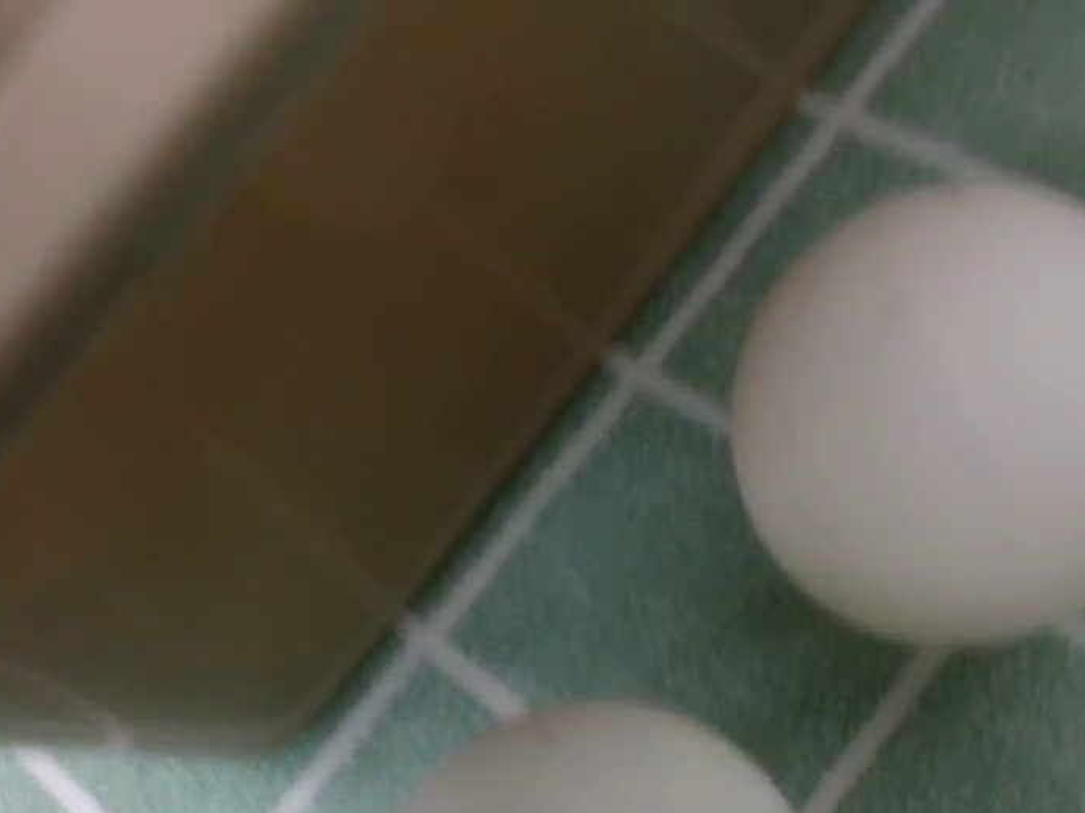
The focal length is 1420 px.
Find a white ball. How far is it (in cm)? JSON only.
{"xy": [963, 406], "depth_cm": 10.7}
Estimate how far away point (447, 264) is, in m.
0.12
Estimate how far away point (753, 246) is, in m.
0.16
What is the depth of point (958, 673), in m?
0.13
